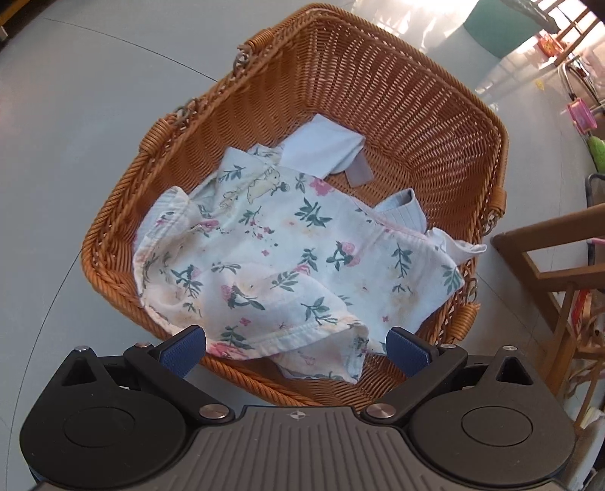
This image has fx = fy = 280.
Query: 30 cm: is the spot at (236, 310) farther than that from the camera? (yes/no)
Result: No
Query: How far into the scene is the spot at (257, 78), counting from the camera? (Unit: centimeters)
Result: About 25.6 cm from the camera.
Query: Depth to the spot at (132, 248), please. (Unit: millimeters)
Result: The camera is 227 mm from the spot at (132, 248).
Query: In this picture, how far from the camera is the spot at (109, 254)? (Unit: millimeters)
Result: 201 mm, roughly.
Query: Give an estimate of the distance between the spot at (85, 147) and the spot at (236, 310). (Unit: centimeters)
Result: It's about 40.5 cm.
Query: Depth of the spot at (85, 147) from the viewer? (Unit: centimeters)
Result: The depth is 34.0 cm.
